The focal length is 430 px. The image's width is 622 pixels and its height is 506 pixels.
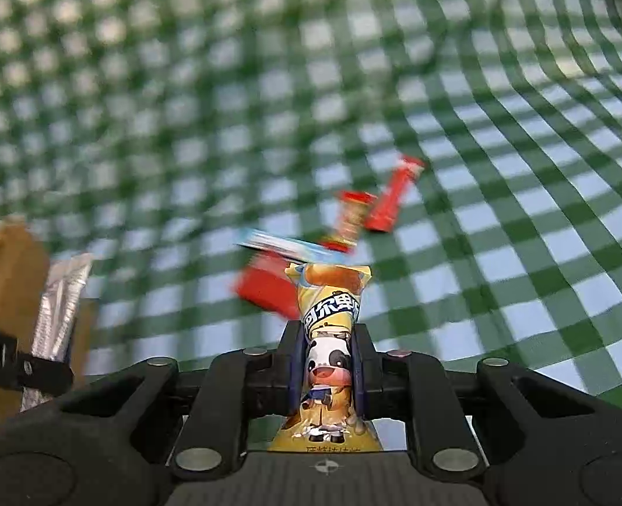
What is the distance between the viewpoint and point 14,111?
54.5 cm

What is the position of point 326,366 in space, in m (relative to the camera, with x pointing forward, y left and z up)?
(0.118, -0.004, -0.032)

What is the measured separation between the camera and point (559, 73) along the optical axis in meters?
0.49

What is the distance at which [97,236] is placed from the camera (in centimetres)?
50.8

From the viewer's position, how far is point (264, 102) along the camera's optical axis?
50.7 cm

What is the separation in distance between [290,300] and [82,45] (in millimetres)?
483

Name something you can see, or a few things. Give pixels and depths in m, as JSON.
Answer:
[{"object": "cow packet", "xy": [330, 336], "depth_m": 0.128}]

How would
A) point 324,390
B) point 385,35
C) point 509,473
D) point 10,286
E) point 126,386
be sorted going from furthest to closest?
point 385,35 > point 10,286 > point 324,390 > point 126,386 > point 509,473

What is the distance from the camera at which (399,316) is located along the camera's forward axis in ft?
1.04

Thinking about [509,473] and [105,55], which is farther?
[105,55]

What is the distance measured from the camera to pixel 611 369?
227mm

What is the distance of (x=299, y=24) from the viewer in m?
0.49

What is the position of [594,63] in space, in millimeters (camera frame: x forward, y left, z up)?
(483, -405, 266)

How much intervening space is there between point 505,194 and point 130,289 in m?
0.38

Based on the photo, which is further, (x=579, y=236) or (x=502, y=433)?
(x=579, y=236)

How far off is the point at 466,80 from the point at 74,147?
1.833 feet

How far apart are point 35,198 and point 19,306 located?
371 mm

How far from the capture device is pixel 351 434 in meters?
0.10
